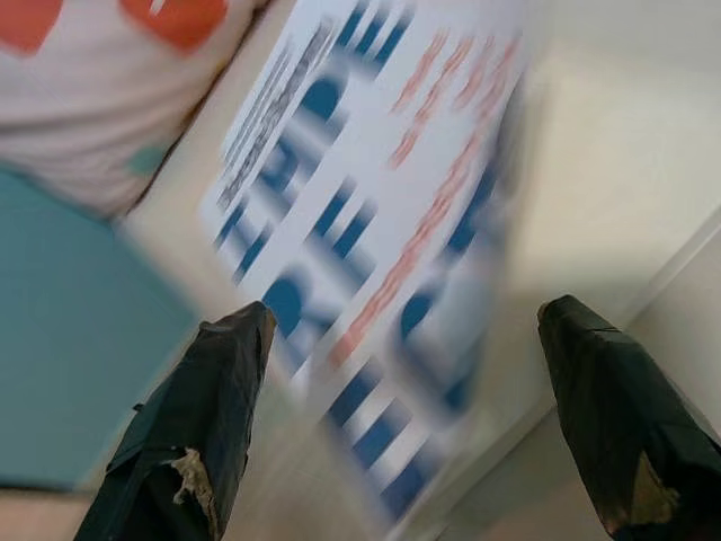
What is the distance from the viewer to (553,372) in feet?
0.307

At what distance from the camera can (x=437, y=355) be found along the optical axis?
11.9cm

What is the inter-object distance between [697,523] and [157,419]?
0.247 feet

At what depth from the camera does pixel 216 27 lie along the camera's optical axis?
33.7 centimetres

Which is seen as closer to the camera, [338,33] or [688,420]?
[688,420]

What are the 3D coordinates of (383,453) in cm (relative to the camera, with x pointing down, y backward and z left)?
(5.0, -12.0, -0.6)

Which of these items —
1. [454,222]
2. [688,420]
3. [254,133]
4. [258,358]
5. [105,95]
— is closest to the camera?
[688,420]

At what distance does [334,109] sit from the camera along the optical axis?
0.188m

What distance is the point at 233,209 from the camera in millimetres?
211

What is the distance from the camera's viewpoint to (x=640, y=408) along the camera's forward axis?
6.8 centimetres

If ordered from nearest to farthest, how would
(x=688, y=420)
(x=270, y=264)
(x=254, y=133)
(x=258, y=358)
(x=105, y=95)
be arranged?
(x=688, y=420) < (x=258, y=358) < (x=270, y=264) < (x=254, y=133) < (x=105, y=95)

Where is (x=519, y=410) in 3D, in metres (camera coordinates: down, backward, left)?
(0.033, -0.103, -0.036)

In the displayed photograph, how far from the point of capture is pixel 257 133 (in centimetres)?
22.0

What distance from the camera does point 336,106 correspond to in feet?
0.615

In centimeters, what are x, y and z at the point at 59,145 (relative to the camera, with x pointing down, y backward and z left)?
(-8.0, -30.4, 20.4)

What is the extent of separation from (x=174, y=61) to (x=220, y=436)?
1.072 ft

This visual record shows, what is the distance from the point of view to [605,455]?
74mm

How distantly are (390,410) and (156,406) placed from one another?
0.069 meters

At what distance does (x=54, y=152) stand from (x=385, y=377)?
297 mm

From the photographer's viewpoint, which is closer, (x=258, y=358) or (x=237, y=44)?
(x=258, y=358)

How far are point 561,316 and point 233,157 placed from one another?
0.184 m

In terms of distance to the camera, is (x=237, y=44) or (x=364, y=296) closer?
(x=364, y=296)

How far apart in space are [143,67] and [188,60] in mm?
34
